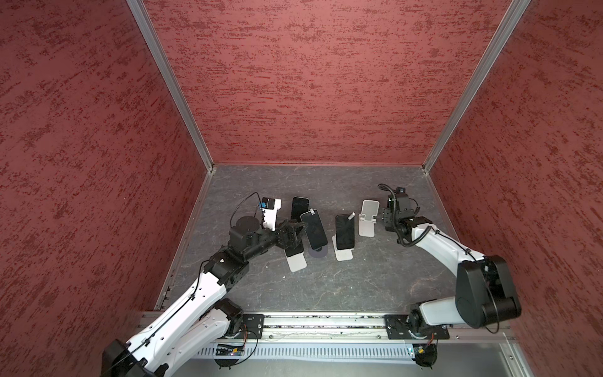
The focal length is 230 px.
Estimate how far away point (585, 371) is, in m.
0.56
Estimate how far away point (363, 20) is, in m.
0.74
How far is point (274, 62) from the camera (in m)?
0.84
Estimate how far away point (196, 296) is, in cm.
48.1
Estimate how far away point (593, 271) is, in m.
0.54
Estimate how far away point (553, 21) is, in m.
0.63
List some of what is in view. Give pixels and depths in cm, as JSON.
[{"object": "middle black phone with tag", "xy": [344, 224], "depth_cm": 88.7}, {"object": "back black phone", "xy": [299, 205], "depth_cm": 94.5}, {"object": "aluminium front rail", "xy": [279, 325], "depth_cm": 76.7}, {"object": "tilted black phone with tag", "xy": [313, 223], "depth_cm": 85.2}, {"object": "front left white stand", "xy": [296, 262], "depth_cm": 89.1}, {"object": "round dark purple stand", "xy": [320, 252], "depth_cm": 92.6}]
